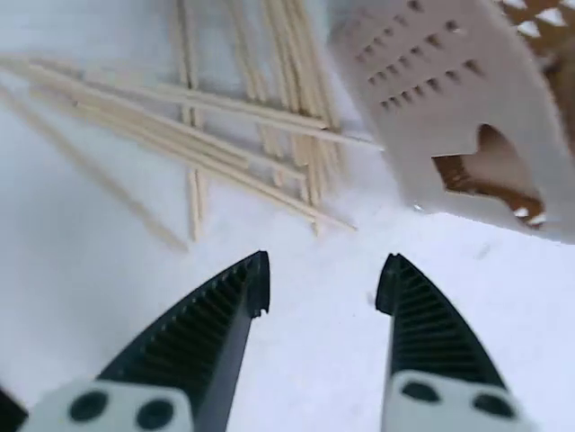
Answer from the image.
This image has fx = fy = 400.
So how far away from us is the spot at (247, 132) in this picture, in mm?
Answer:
About 267 mm
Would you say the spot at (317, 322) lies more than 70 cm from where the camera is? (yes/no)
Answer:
No
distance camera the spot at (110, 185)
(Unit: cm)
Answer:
About 25.8 cm
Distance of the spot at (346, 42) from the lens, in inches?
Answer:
About 9.6 in
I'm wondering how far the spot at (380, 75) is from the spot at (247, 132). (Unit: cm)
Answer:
About 9.2 cm
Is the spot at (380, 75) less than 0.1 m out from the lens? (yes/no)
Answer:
No
